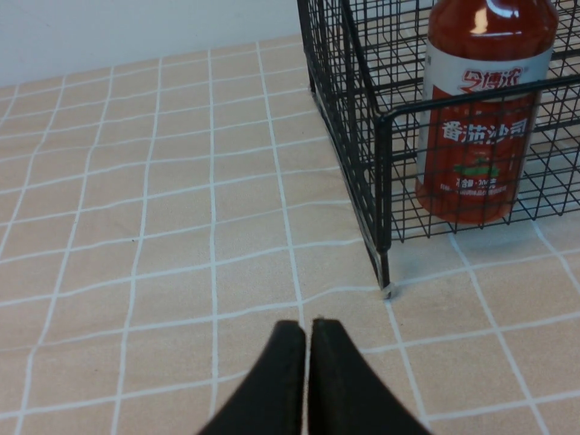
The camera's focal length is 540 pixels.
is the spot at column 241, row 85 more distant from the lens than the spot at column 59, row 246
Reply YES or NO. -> YES
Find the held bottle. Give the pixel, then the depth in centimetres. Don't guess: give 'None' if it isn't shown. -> None
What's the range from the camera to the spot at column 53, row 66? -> 54.5 centimeters
